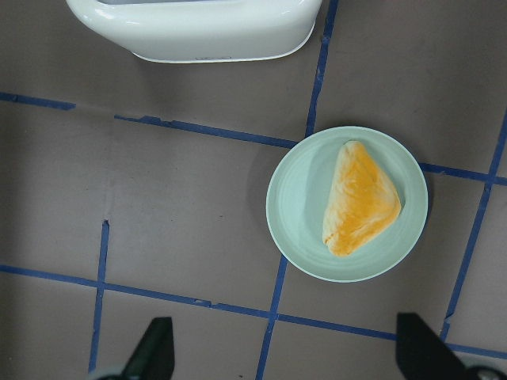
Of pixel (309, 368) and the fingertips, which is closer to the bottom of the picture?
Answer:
pixel (309, 368)
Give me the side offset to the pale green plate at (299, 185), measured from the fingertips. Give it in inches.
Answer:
1.7 inches to the right
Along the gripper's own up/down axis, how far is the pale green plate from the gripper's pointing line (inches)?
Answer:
1.4 inches up
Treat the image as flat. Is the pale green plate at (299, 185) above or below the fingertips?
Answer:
above
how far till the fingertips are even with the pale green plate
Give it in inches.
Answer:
~12.4 inches
